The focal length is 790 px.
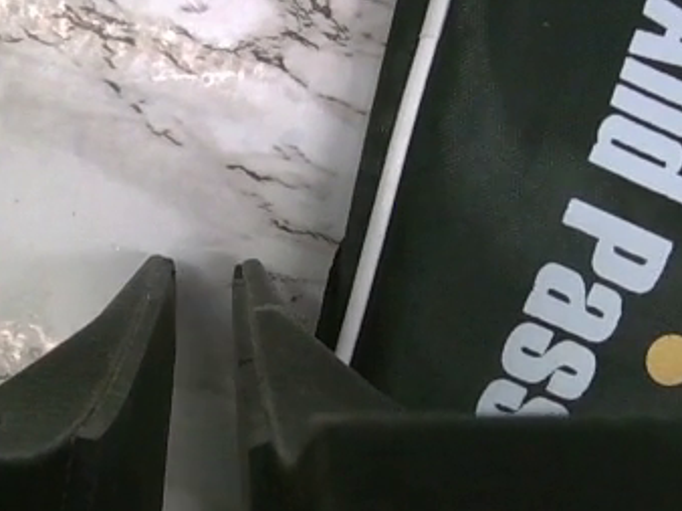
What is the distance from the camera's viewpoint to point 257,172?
0.152 metres

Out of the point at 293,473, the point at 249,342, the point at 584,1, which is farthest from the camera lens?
the point at 584,1

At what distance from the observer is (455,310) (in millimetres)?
143

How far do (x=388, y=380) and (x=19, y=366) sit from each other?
0.070 metres

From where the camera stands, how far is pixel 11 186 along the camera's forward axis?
0.473ft

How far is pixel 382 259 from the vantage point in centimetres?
14.4

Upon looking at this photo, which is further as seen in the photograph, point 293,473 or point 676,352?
point 676,352

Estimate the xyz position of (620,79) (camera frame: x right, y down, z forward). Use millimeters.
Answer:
(47, -30, 139)

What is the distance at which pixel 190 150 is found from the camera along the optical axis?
0.489ft

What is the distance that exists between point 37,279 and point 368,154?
0.221 ft

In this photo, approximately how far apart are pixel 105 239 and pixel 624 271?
9.3cm

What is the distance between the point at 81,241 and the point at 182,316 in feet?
0.079

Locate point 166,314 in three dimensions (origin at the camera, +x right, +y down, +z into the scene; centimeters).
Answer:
(-2.8, 0.9, 12.5)

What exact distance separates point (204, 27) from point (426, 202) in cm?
5.4

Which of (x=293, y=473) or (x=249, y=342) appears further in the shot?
(x=249, y=342)

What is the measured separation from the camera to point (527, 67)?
0.140 m

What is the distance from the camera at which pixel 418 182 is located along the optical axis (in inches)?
5.59

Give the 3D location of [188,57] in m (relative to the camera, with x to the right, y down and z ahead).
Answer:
(-0.029, -0.038, 0.147)

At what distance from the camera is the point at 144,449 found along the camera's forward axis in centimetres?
10.2

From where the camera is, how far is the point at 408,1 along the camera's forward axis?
0.143 meters

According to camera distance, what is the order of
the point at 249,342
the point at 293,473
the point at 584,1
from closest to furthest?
1. the point at 293,473
2. the point at 249,342
3. the point at 584,1

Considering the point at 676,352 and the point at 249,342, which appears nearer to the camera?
the point at 249,342

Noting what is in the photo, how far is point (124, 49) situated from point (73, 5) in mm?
13
